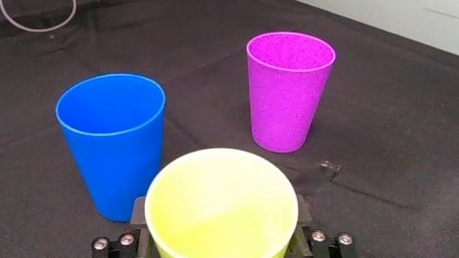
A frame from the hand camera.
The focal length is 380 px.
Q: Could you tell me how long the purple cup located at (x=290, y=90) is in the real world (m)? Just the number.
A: 0.09
